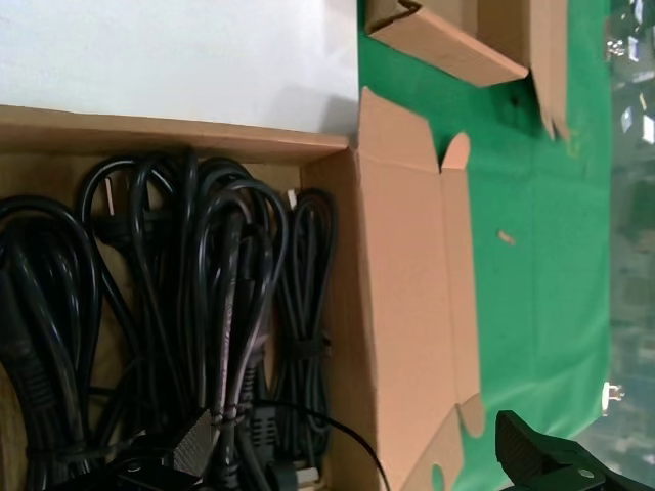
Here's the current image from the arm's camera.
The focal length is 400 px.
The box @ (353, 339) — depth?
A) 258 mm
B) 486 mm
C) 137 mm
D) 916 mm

A)

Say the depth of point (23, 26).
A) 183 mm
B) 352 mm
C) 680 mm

A)

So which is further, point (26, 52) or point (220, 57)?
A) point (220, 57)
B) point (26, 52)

A)

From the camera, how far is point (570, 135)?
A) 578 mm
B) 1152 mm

A)

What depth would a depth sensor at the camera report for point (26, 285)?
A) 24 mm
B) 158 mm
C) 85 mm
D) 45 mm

B)

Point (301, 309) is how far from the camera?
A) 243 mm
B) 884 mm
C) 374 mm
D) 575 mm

A)

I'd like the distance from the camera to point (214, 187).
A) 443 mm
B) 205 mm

B)

